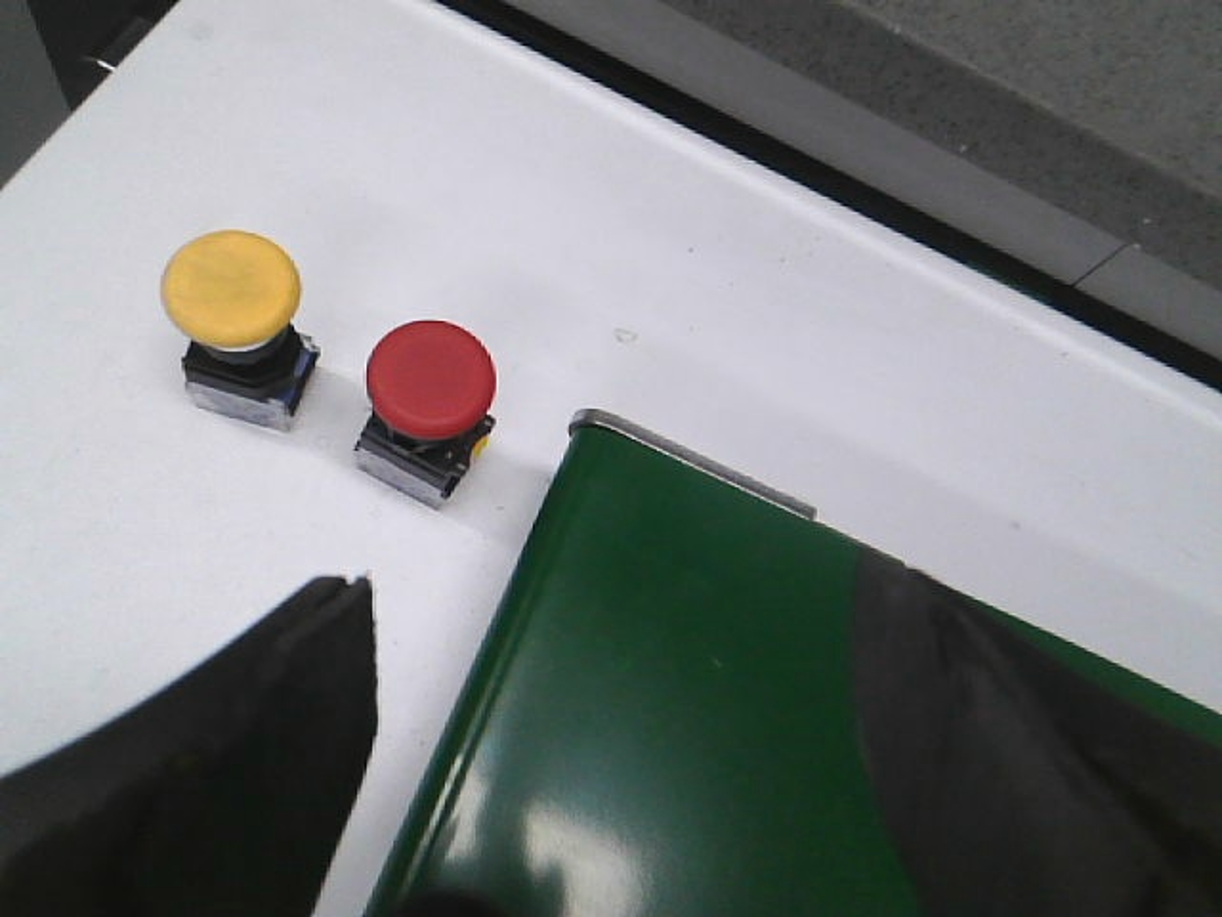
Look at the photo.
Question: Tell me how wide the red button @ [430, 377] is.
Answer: Around 4 centimetres

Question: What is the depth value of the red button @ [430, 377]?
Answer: Around 28 centimetres

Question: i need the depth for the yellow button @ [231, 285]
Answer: Around 27 centimetres

